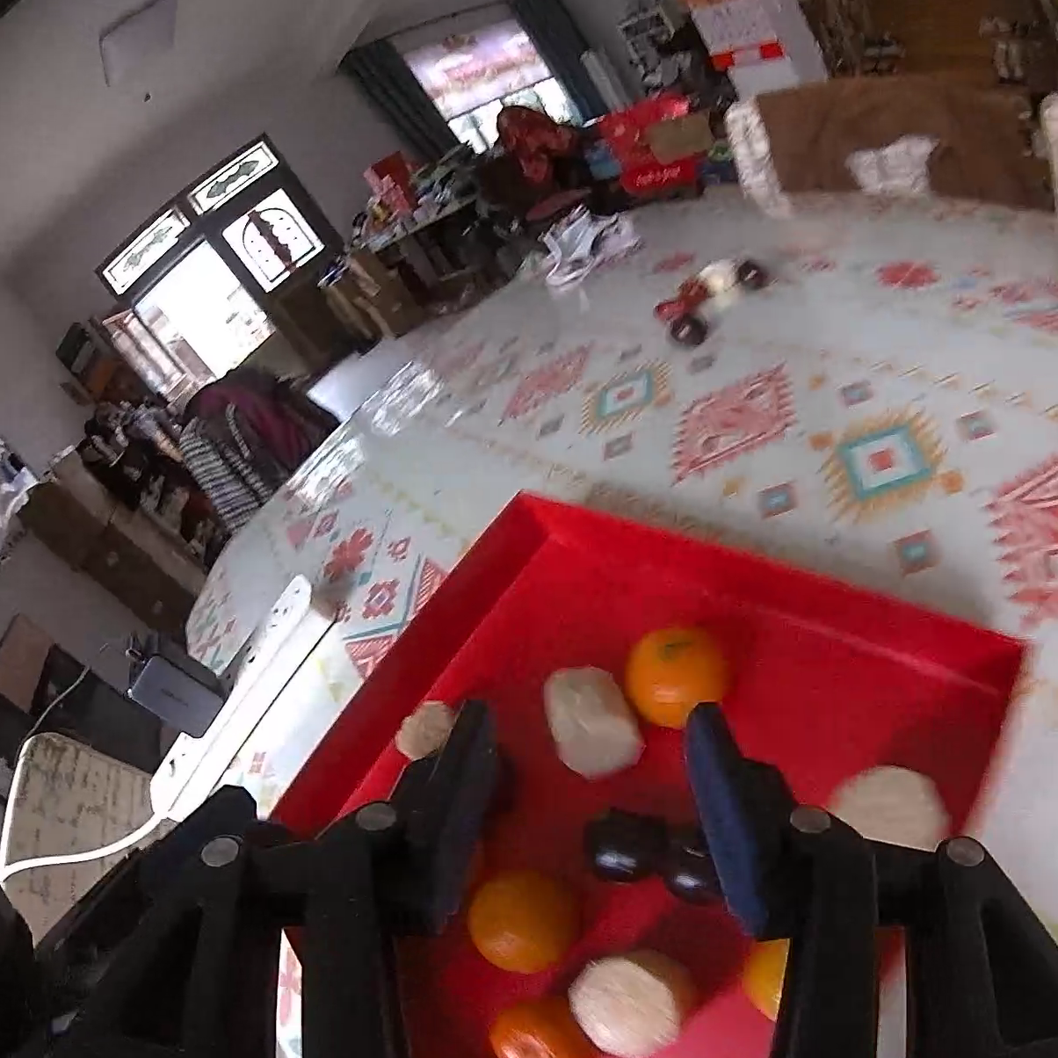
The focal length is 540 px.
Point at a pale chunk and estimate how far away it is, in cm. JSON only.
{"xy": [593, 728], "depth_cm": 17.5}
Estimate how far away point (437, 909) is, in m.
0.065
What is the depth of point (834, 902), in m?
0.056
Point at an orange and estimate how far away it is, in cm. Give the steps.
Pixel: (676, 668)
Endpoints: (632, 704), (715, 643)
Size in pixels = √((715 - 632)² + (704 - 643)²) = 103 px
True size ≈ 3.5 cm
Distance from the camera = focal length × true size / size in pixels = 540 × 3.5 / 103 = 18.3 cm
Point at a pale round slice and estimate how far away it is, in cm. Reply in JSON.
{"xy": [886, 803], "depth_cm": 11.2}
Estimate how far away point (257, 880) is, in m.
0.062
